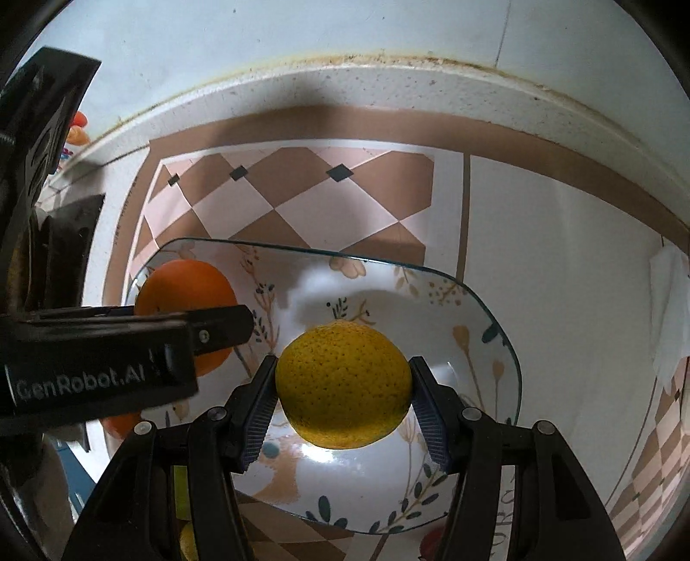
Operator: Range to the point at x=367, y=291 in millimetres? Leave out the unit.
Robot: 134
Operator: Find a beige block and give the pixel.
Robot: Not visible
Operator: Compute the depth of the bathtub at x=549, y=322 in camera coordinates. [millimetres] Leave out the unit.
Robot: Bathtub not visible
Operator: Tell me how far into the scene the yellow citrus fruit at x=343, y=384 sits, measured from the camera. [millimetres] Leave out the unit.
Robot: 87
